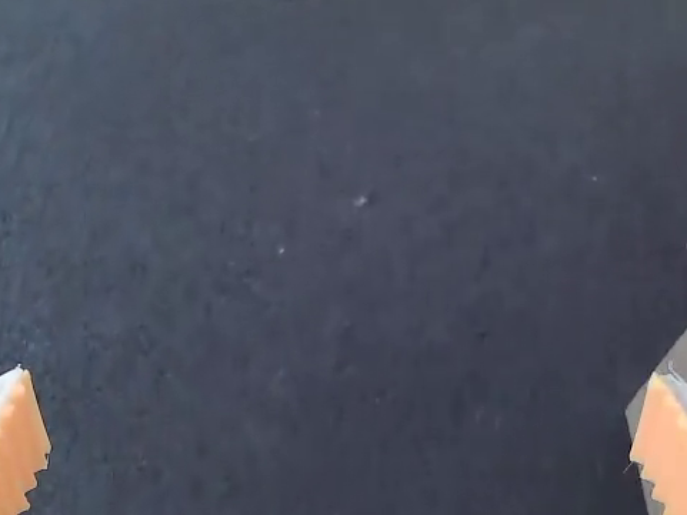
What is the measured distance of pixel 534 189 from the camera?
1.000ft

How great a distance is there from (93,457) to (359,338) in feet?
0.359

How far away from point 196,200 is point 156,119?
0.164 ft

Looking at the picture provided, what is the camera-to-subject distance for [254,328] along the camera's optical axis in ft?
0.952

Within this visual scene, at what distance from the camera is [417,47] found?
34.3 cm

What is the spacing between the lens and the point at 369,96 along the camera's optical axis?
0.333 m

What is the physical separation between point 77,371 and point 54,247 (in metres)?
0.058

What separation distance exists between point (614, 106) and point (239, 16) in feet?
0.594

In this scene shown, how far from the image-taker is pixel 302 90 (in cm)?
33.8

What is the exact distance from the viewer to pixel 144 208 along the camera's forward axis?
319mm

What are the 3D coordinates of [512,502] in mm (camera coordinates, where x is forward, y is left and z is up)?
(252, -57, -83)

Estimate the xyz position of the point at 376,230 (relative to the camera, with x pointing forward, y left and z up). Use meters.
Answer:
(0.303, -0.013, 0.010)

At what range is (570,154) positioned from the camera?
31.0 cm

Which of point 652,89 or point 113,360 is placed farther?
point 652,89

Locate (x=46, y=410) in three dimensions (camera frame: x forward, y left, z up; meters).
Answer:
(0.283, 0.116, -0.059)

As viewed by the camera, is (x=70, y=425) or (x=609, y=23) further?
(x=609, y=23)

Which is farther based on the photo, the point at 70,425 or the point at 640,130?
the point at 640,130

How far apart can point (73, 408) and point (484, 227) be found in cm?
17.3

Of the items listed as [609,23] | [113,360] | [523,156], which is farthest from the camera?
[609,23]

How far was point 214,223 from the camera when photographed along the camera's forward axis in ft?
1.023

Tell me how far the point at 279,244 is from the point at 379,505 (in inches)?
4.25

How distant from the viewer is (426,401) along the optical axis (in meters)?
0.272

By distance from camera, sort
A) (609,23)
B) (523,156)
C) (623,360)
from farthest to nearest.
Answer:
(609,23) → (523,156) → (623,360)
